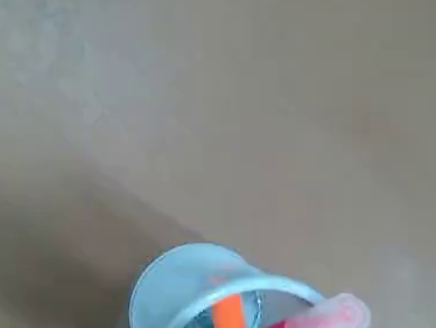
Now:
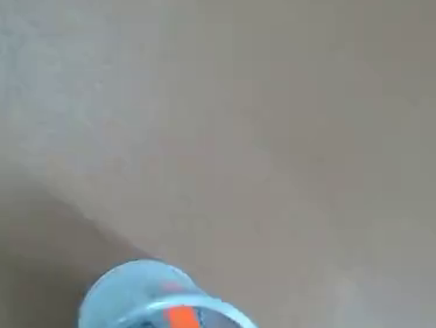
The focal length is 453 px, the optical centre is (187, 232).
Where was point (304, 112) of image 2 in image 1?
[371, 85]
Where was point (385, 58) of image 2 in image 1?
out of view
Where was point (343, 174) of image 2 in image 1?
[410, 153]
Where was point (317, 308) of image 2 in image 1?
[379, 297]
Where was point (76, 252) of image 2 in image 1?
[128, 234]
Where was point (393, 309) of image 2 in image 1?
out of view
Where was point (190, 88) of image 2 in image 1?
[250, 57]
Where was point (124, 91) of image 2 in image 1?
[180, 61]
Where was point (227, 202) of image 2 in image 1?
[287, 182]
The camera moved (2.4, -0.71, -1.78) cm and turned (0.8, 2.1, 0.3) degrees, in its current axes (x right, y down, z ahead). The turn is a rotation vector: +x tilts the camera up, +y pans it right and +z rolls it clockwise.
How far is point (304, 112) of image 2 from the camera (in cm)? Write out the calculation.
In image 1: (371, 85)
Lens distortion: small
With the camera's turn undone = (371, 85) rotated by (-0.8, -2.1, -0.3) degrees = (350, 93)
Parallax in x = 350 - 304 = 46 px
Pixels from centre = 350 - 187 = 163 px
Depth = (focal length · move right - pixels from centre · move ahead) / parallax = (453 · 2.4 - 163 · (-1.78)) / 46 = (1087.2 - (-290.14)) / 46 = 1377.34 / 46 = 29.9 cm
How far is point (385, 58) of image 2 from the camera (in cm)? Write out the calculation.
In image 1: out of view, so can't triangulate
Depth by eye ≈ 30.2 cm
